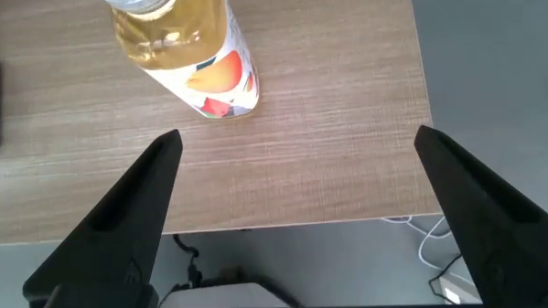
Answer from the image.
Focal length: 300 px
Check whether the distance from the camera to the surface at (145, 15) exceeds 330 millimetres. No.
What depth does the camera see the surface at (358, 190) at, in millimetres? 264 millimetres.
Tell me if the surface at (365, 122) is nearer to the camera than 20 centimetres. No.
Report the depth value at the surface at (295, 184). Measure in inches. The camera is 10.7 inches from the surface at (295, 184).
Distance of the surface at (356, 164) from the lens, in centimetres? Close to 26.8 centimetres.
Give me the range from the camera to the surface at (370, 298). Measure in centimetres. It's roughly 91.0 centimetres from the lens.
